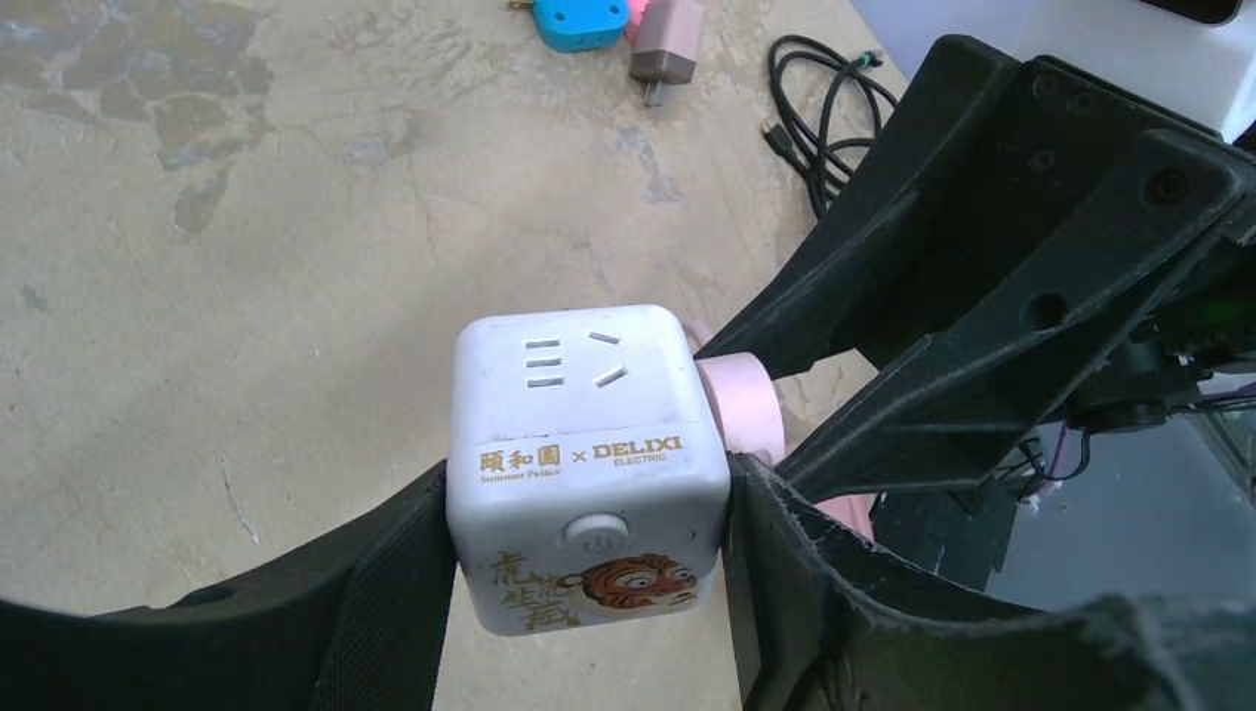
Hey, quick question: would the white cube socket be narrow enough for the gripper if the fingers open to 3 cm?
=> No
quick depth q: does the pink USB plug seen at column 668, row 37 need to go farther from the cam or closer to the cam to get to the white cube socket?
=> Closer
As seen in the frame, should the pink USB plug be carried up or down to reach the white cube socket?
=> Down
